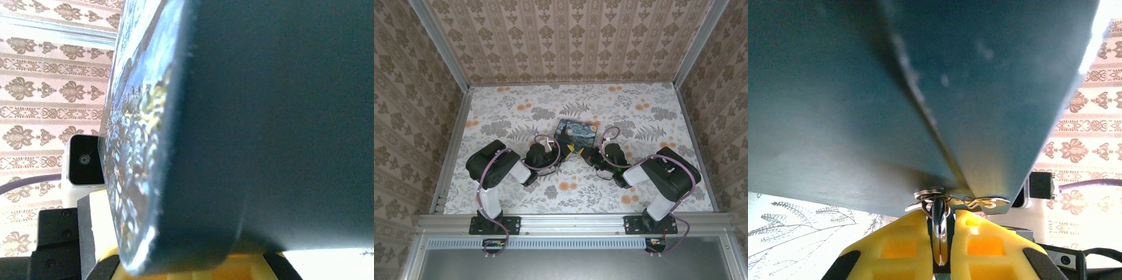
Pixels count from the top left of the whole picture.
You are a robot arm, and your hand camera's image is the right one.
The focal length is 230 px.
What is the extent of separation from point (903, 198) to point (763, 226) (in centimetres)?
5.5

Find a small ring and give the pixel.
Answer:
[928, 195]

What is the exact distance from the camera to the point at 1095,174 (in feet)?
1.992

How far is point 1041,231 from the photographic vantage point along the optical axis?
0.184 meters

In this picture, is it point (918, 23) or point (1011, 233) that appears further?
point (1011, 233)

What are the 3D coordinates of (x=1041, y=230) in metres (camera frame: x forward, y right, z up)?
(0.184, 0.085, -0.074)

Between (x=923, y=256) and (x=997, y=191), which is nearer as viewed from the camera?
(x=923, y=256)

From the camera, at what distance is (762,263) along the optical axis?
8.8 centimetres

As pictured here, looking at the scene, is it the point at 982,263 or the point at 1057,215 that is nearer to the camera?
the point at 982,263

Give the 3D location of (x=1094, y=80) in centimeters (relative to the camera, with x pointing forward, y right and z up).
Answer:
(63.0, 44.0, 16.7)

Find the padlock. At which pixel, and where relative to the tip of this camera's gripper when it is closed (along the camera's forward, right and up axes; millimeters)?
(939, 233), offset (-23, -1, 5)

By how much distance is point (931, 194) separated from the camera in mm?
82

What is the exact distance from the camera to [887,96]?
0.132 ft

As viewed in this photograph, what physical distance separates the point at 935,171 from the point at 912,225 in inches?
0.96

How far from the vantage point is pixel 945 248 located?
0.237ft

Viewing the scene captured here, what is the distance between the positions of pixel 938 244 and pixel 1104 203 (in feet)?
2.293

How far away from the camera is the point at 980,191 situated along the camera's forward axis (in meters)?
0.085

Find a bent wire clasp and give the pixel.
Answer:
(982, 202)

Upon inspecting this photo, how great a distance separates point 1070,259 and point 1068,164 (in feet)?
1.787

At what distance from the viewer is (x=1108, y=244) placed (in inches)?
23.00
